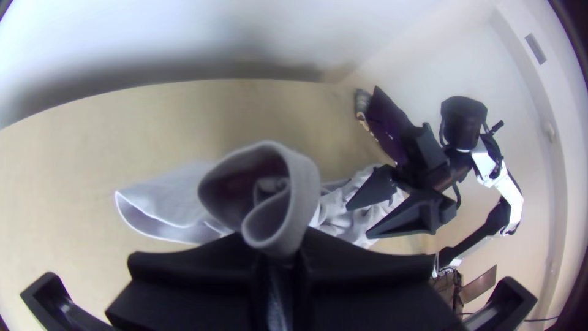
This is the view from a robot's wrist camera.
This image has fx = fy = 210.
(1) What's the distance to the spot at pixel (400,42) from the camera position?
Solution: roughly 81.8 cm
(2) From the viewpoint of this shot, is the spot at pixel (108,231) under 7 cm away? Write 1 for yes and 0 for no.
Solution: 0
(3) How far off is the spot at pixel (289,21) from the spot at pixel (314,154)?
Solution: roughly 39.6 cm
(4) How far away does the spot at pixel (326,125) sit from the point where this was shot?
Solution: roughly 47.1 cm
(5) Does the spot at pixel (146,108) sit beyond the 16 cm mark from the camera? Write 1 for yes and 0 for no.
Solution: 1
(6) Could you estimate how far the spot at pixel (289,21) is from the camera?
Solution: roughly 48.4 cm
